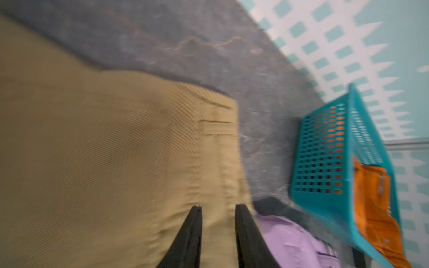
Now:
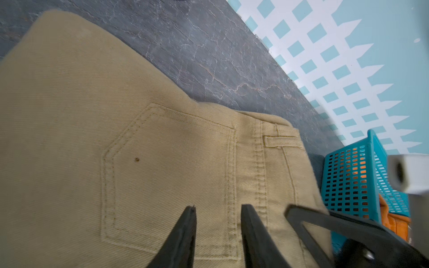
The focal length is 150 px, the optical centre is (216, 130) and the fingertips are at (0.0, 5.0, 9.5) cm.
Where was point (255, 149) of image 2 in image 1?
[192, 136]
